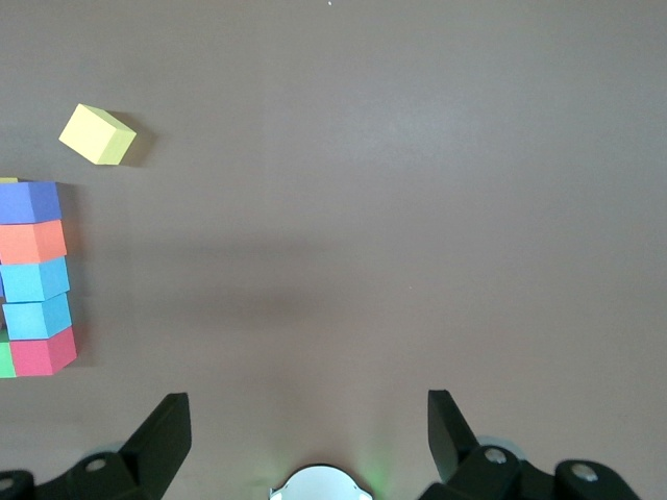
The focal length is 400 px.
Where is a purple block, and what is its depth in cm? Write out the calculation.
Location: (26, 202)
Endpoints: (30, 181), (30, 223)
Apparent size = 223 - 181 = 42 px
Actual size: about 6.1 cm
Depth = focal length * actual size / apparent size = 400 * 6.1 / 42 = 58.1 cm
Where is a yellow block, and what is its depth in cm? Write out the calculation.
Location: (100, 138)
Endpoints: (85, 156), (109, 114)
Apparent size = sqrt((109 - 85)^2 + (156 - 114)^2) = 48 px
Actual size: about 7.2 cm
Depth = focal length * actual size / apparent size = 400 * 7.2 / 48 = 60.0 cm
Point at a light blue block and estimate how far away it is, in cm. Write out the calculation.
Location: (40, 281)
Endpoints: (32, 264), (37, 301)
Apparent size = sqrt((37 - 32)^2 + (301 - 264)^2) = 37 px
Actual size: about 5.8 cm
Depth = focal length * actual size / apparent size = 400 * 5.8 / 37 = 62.7 cm
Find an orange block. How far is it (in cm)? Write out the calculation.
Location: (26, 244)
Endpoints: (30, 224), (34, 263)
Apparent size = sqrt((34 - 30)^2 + (263 - 224)^2) = 39 px
Actual size: about 5.8 cm
Depth = focal length * actual size / apparent size = 400 * 5.8 / 39 = 59.5 cm
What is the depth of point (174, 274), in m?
0.668
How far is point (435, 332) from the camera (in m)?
0.684
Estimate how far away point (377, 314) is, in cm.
67.8
